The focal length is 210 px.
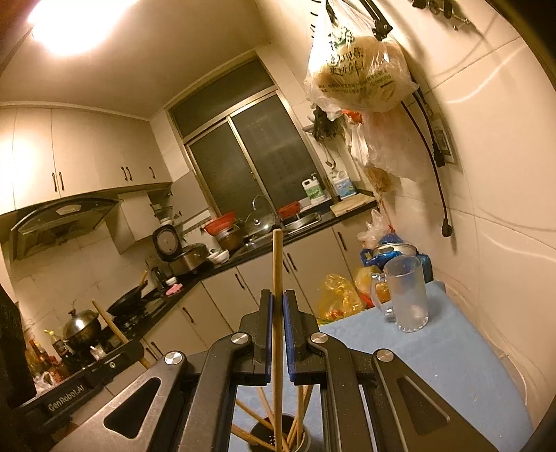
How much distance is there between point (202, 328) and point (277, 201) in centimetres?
130.6

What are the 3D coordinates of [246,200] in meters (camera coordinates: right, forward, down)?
(-0.262, 2.054, -0.385)

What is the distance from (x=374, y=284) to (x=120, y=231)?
1.78m

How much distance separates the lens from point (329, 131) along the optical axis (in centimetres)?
144.0

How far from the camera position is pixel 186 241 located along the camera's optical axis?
215.5 cm

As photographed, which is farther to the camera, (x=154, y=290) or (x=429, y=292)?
(x=154, y=290)

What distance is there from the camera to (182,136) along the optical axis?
77.27 inches

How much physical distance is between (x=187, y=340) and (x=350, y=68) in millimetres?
1550

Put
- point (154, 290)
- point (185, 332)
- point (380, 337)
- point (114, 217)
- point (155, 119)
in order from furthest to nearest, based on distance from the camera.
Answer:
point (155, 119), point (154, 290), point (114, 217), point (185, 332), point (380, 337)

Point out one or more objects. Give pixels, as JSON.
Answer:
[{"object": "clear mug", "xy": [407, 296]}]

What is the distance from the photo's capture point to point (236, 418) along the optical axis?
1.080 feet

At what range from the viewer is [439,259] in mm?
605

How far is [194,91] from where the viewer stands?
1775 mm

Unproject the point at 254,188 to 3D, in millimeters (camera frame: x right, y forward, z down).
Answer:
(-184, 2011, -496)

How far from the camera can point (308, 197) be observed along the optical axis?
1938 millimetres

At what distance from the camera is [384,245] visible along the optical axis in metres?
0.83

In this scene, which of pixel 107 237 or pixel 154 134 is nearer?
pixel 107 237

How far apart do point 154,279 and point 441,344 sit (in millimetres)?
2037
